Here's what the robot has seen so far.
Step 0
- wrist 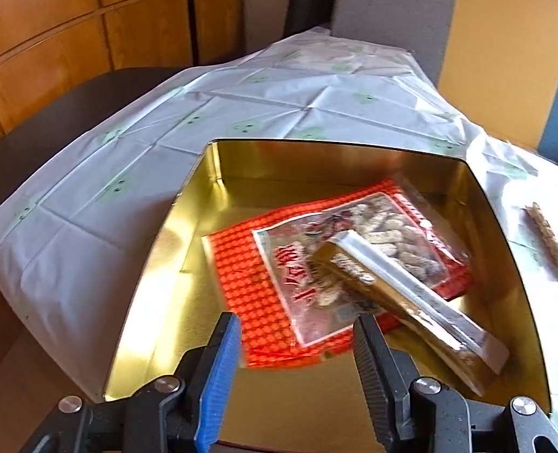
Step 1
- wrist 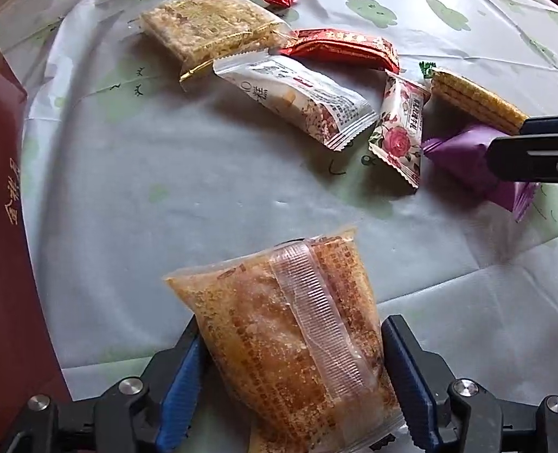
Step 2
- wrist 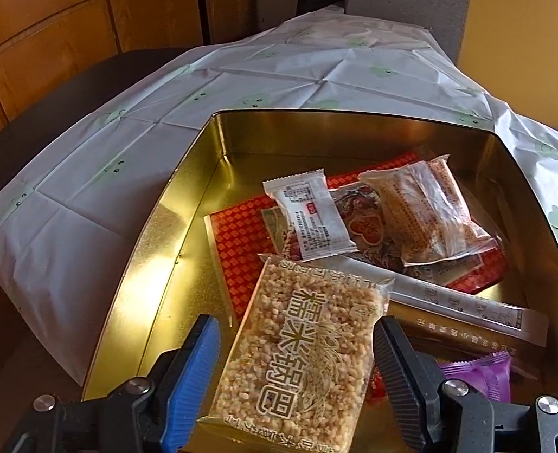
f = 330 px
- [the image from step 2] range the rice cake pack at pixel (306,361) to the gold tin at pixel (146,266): 0.118 meters
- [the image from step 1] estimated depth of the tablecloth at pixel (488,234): 0.143 meters
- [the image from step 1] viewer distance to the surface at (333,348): 0.096 meters
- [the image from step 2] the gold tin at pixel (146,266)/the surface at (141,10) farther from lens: The surface at (141,10)
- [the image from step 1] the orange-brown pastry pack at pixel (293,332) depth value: 0.096 meters
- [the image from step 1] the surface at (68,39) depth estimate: 0.218 meters
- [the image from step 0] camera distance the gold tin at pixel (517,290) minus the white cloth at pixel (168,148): -0.221 meters
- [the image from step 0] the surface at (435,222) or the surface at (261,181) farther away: The surface at (261,181)
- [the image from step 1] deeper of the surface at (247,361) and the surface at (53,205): The surface at (53,205)
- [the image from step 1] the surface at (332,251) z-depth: 0.109 meters
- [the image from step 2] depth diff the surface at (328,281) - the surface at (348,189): -0.085 meters
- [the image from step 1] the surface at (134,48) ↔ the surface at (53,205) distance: 0.134 meters
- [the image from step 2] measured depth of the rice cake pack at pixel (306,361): 0.160 meters
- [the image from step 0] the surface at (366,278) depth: 0.237 meters
